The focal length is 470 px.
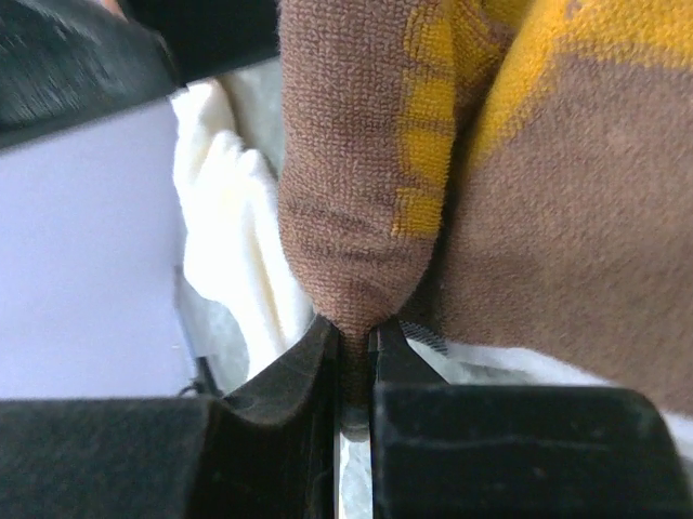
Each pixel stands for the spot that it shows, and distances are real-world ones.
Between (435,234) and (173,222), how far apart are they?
2.084 ft

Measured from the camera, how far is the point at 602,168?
97mm

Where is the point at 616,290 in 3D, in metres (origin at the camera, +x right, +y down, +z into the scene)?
(0.059, 0.007, 0.098)

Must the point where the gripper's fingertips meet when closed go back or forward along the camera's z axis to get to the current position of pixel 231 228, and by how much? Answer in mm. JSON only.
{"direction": "forward", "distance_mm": 167}

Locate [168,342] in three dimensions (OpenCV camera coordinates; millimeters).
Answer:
(-291, 136, 795)

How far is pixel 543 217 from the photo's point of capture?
10.9 cm

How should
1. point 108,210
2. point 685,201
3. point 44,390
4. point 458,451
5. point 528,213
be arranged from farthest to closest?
point 44,390 > point 108,210 > point 528,213 > point 685,201 > point 458,451

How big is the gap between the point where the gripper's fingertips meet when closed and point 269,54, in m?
0.114

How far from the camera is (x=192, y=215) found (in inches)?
15.29

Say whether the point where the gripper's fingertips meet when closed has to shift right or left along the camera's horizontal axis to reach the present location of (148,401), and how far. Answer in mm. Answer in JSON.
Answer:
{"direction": "left", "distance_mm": 20}

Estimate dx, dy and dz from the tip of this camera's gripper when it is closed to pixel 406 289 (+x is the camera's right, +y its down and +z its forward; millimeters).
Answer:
(11, -10, -20)

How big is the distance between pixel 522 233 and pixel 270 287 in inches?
7.55

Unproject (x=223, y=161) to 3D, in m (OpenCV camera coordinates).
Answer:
(-0.089, -0.071, 0.349)

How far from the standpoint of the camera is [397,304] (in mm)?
130

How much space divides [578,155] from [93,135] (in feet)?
2.087

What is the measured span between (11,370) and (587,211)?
814 mm

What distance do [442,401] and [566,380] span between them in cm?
9.3

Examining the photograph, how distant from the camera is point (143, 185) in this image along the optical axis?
65.9 centimetres

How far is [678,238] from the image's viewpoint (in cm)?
8.7

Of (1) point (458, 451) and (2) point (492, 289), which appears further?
(2) point (492, 289)

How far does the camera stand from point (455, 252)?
0.442ft

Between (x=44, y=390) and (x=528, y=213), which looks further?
(x=44, y=390)

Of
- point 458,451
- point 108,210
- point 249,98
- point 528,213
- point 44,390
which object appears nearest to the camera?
point 458,451

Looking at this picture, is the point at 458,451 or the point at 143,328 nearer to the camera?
the point at 458,451

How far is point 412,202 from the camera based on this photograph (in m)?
0.122

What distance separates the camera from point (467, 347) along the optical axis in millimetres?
138

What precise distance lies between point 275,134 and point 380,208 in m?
0.209
